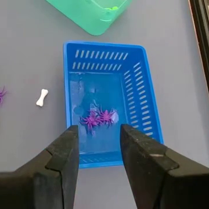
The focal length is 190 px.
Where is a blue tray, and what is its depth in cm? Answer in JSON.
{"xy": [107, 104], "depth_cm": 28.1}
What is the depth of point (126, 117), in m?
0.28
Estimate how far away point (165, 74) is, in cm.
32.3
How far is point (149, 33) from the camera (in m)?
0.34
